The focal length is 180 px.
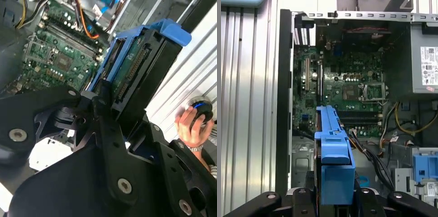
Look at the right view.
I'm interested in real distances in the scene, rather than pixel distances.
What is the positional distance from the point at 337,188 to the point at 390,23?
1.150ft

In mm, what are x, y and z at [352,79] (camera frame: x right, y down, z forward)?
(61, -77, 488)

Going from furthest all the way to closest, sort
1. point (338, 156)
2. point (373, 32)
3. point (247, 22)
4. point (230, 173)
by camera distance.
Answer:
point (247, 22)
point (230, 173)
point (373, 32)
point (338, 156)

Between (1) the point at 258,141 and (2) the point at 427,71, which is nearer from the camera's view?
(2) the point at 427,71

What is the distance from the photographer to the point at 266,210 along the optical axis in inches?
3.74

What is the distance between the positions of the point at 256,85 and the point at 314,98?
17.0 cm

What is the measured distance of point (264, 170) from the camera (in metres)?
0.471

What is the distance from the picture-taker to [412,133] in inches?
17.79

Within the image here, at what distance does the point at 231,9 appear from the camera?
50.6cm

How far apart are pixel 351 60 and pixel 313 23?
0.172 meters

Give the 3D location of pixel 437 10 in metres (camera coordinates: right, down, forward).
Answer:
(0.324, -0.295, 0.556)

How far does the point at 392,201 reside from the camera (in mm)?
108

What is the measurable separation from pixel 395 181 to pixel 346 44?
1.007ft

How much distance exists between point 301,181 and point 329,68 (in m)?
0.311

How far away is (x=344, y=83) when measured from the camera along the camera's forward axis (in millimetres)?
491

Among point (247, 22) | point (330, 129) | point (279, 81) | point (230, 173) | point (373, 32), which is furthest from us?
point (247, 22)

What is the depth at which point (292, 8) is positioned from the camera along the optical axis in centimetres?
52.0

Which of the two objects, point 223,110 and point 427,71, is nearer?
point 427,71

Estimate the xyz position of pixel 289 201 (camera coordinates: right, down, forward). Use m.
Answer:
(-0.025, 0.057, 0.108)

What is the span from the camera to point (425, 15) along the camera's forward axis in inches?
14.15

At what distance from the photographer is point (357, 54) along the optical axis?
0.505 m

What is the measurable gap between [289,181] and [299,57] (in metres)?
0.324

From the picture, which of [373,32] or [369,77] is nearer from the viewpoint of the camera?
[373,32]
